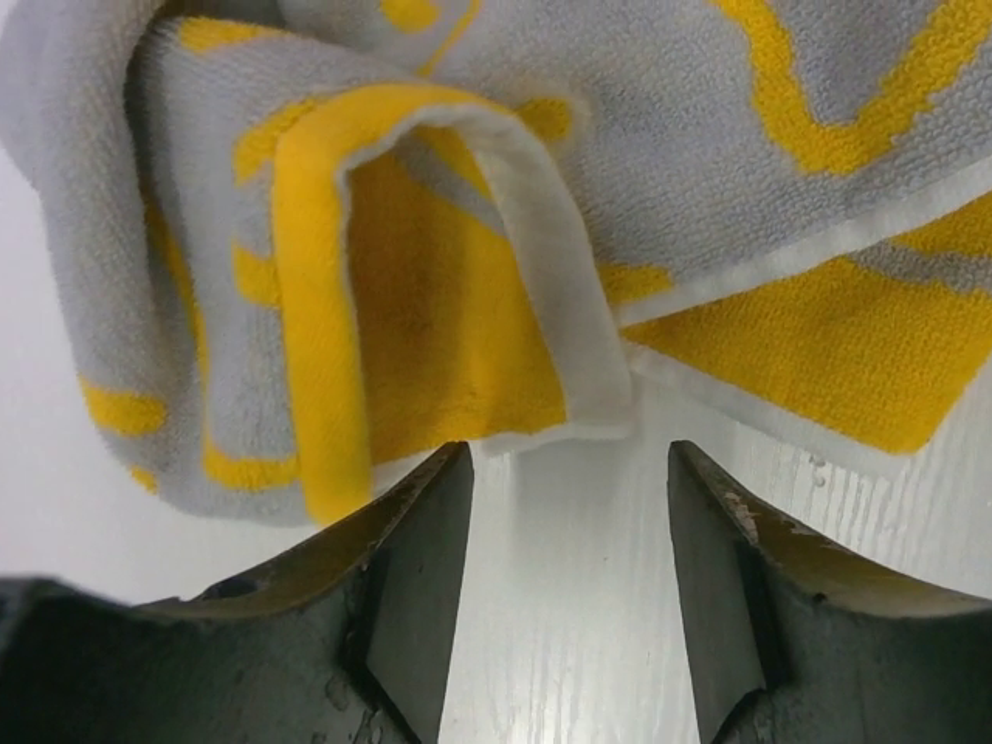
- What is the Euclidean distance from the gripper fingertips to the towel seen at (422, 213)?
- About 6.1 centimetres straight-line.
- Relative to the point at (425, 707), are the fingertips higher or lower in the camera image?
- In the camera image, the fingertips appear higher than the point at (425, 707).
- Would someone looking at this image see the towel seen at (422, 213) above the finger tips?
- Yes.
